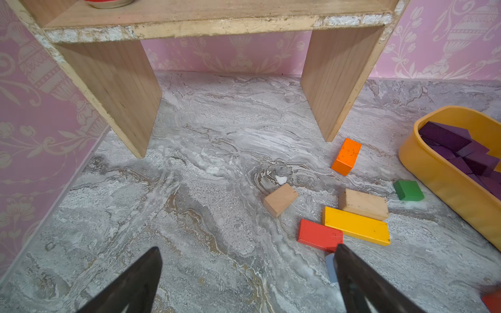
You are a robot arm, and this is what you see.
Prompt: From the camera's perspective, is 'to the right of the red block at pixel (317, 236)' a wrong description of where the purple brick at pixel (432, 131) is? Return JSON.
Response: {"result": "no"}

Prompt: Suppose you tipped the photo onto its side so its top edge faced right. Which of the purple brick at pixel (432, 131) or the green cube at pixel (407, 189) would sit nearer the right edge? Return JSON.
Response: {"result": "the purple brick"}

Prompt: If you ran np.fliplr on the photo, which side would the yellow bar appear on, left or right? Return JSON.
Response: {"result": "left"}

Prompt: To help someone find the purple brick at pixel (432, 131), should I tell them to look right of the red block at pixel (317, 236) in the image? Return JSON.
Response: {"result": "yes"}

